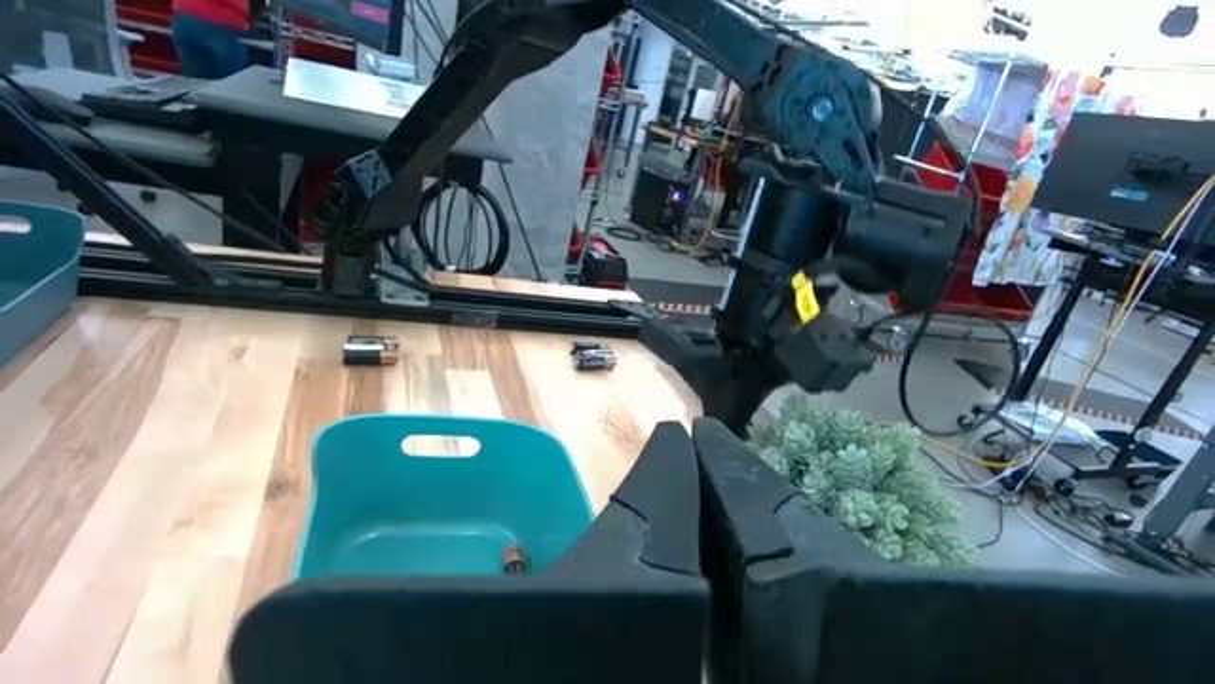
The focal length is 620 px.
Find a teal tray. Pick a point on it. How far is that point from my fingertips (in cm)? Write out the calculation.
Where the fingertips would meet: at (675, 450), depth ~ 10.9 cm
Teal tray: at (420, 513), depth ~ 39.4 cm
Forward = object depth - fingertip depth = 39.4 - 10.9 = 28.5 cm
Right of the fingertips ~ -13.5 cm
Down from the fingertips ~ 8.9 cm
Distance = sqrt(forward**2 + right**2 + down**2) = sqrt(28.5**2 + (-13.5)**2 + 8.9**2) = 32.8 cm
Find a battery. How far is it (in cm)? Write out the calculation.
Position in the image: (369, 350)
Edges: (344, 351), (399, 351)
Apparent span = 399 - 344 = 55 px
Physical span ~ 4.9 cm
Depth = focal length * physical span / apparent span = 620 * 4.9 / 55 = 55.2 cm
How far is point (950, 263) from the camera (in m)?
0.382
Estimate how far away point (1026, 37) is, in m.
4.329
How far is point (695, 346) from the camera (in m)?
0.413
